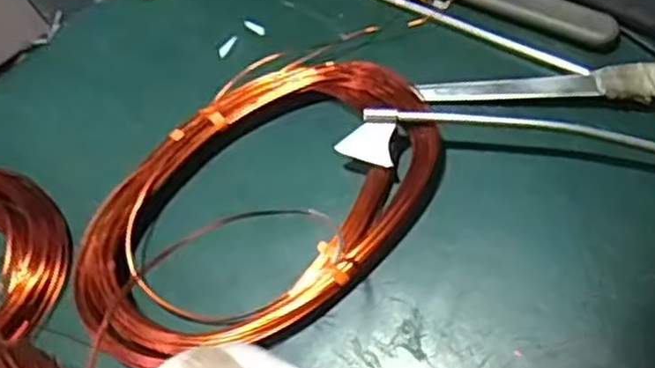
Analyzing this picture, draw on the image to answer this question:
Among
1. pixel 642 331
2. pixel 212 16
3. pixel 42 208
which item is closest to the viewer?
pixel 642 331

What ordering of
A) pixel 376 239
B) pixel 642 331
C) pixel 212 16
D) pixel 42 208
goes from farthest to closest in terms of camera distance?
pixel 212 16 → pixel 42 208 → pixel 376 239 → pixel 642 331

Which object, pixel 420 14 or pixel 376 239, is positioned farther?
pixel 420 14

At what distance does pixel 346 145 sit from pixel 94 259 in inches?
5.78

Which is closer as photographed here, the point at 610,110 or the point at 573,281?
the point at 573,281

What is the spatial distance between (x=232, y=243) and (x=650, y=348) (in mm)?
237

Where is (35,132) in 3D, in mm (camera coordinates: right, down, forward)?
(-170, -27, 489)

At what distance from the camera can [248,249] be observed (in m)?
0.410

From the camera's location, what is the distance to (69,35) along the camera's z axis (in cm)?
53.6

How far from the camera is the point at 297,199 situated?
0.429m

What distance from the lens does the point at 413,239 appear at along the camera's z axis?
0.395 m

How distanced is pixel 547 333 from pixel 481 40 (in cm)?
20.5

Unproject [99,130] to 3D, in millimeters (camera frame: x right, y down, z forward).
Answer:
(-134, -29, 485)

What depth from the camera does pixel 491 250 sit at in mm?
383

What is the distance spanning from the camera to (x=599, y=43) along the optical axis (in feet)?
1.402

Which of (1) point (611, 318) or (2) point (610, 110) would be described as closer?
(1) point (611, 318)

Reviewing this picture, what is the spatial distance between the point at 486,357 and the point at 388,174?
12.2 centimetres

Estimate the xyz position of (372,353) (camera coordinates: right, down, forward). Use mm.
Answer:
(24, 90, 365)

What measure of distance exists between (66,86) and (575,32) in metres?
0.327

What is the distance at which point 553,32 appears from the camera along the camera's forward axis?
441 mm

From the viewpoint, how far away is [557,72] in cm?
43.3

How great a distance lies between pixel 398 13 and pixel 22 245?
0.264 meters

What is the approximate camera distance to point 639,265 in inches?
13.88
